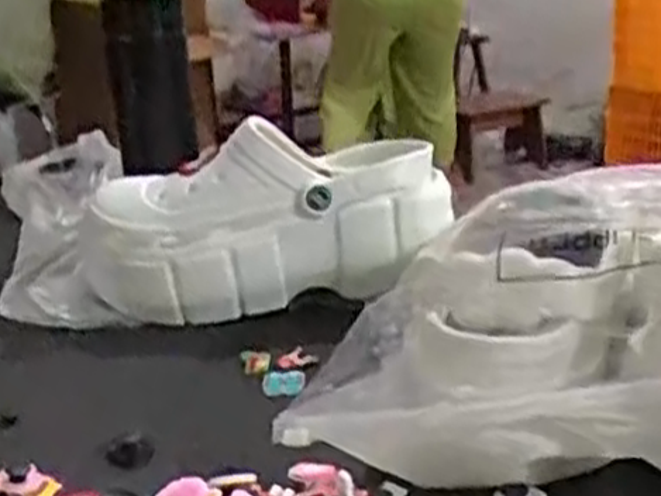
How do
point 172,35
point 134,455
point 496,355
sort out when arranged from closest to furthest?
point 496,355 → point 134,455 → point 172,35

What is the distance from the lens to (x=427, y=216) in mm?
673

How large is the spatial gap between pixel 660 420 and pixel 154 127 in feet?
1.651

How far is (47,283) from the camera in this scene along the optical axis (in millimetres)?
653

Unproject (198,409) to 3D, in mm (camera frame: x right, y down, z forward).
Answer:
(-72, 88, 557)

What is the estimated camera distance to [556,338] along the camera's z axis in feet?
1.474

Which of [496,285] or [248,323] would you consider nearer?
[496,285]

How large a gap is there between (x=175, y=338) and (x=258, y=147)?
13.4cm

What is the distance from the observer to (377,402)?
1.485 ft

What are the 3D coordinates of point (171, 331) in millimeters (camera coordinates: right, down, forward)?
(-103, 55, 670)

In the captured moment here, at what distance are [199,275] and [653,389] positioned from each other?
1.060 ft

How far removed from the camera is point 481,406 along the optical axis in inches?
17.27

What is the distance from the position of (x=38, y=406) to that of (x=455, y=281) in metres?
0.245

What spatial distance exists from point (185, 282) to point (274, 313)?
0.203ft

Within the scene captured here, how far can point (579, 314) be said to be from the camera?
0.445 meters

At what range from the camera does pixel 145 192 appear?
67.6 cm

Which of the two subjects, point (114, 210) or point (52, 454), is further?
point (114, 210)

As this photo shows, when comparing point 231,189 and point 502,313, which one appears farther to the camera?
point 231,189

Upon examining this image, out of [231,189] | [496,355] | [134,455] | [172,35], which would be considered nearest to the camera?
[496,355]

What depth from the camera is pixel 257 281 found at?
2.190 feet

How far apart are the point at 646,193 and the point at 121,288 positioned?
33.8cm

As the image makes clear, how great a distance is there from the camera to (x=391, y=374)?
46.8cm

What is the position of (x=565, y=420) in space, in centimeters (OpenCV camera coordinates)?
(10.1, 7.4, 43.5)
